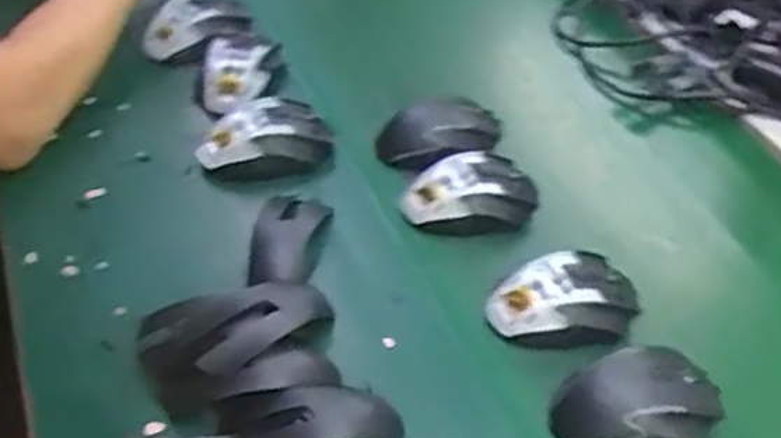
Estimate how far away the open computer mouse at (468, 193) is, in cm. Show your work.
Opposite edges: (398, 207), (538, 191)
Actual size ≈ 12.4 cm
Apparent size = √((538 − 398)² + (207 − 191)²) = 141 px
Focal length ≈ 890 px
Distance from the camera = focal length × actual size / apparent size = 890 × 12.4 / 141 = 78.3 cm
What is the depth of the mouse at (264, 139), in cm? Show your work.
Opposite edges: (194, 155), (331, 132)
Actual size ≈ 12.4 cm
Apparent size = √((331 − 194)² + (155 − 132)²) = 139 px
Distance from the camera = focal length × actual size / apparent size = 890 × 12.4 / 139 = 79.4 cm
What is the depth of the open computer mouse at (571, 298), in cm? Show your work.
Opposite edges: (483, 309), (637, 292)
Actual size ≈ 12.0 cm
Apparent size = √((637 − 483)² + (309 − 292)²) = 155 px
Distance from the camera = focal length × actual size / apparent size = 890 × 12.0 / 155 = 68.9 cm
